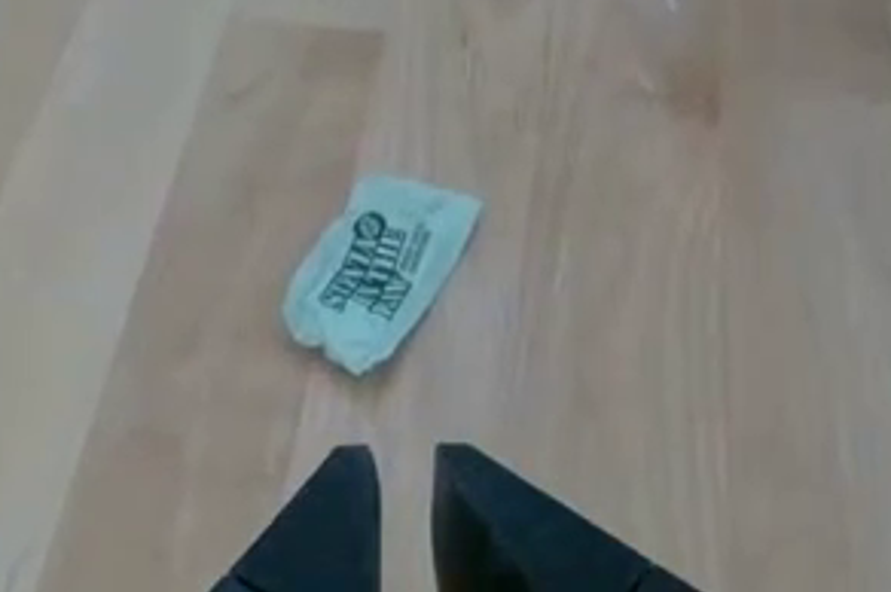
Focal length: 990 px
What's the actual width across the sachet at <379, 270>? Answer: Somewhere near 1.3 inches.
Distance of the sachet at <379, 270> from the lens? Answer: Around 9.4 inches.
